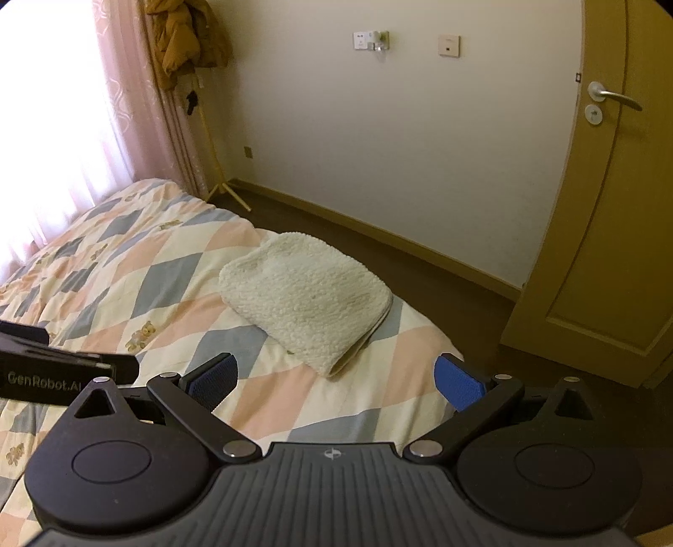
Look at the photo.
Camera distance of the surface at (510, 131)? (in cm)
about 94.8 centimeters
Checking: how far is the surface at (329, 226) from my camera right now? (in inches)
about 74.4 inches
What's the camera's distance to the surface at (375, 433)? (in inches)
about 17.0 inches
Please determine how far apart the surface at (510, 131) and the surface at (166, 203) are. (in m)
about 1.285 meters
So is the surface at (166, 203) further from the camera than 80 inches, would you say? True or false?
false
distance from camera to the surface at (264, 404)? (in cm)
about 47.0 centimeters
